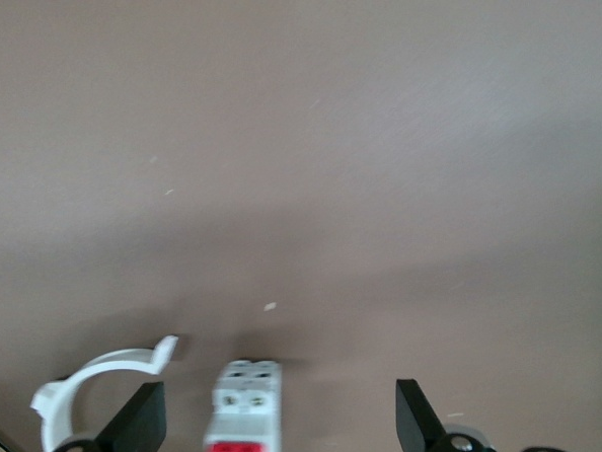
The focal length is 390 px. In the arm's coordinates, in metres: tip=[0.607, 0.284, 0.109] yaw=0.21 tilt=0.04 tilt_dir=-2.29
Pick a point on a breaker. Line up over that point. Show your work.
Breaker: at (245, 420)
Where the gripper would land: (294, 307)
Offset right in the image ~ -0.029 m
Offset up in the image ~ -0.057 m
Image right, in the arm's axes = (cos(yaw), sin(yaw)) = (cos(0.21), sin(0.21)) = (0.978, 0.208)
Image up, in the arm's axes = (-sin(yaw), cos(yaw)) = (-0.208, 0.978)
Move = offset right * image right + offset up * image up = -0.029 * (0.978, 0.208) + (-0.057) * (-0.208, 0.978) = (-0.017, -0.062) m
New position = tip + move = (0.607, 0.284) + (-0.017, -0.062) = (0.590, 0.222) m
Length of the move = sqrt((-0.017)**2 + (-0.062)**2) = 0.064 m
Lined up before the move (within 0.02 m)? 0.064 >= 0.02, so no
